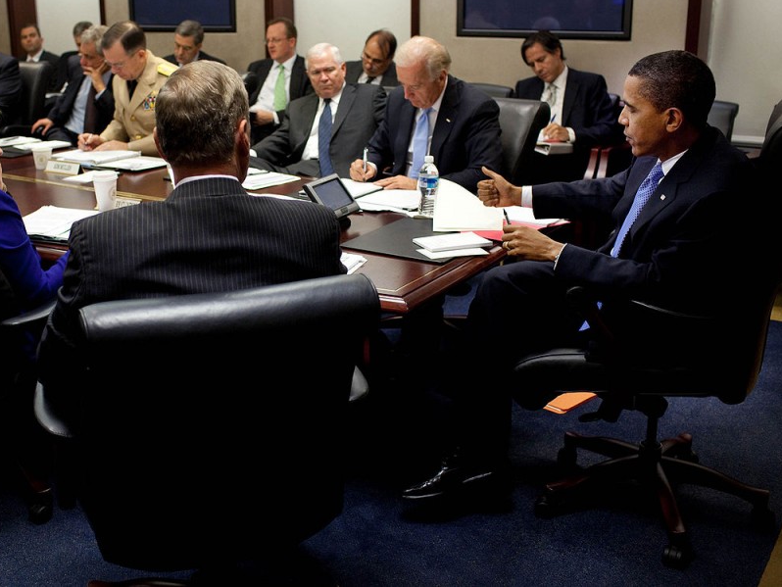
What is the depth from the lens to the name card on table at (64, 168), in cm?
418.8
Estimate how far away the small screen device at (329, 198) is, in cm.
306.8
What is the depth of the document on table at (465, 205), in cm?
305.7
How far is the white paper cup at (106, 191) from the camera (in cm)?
337.9
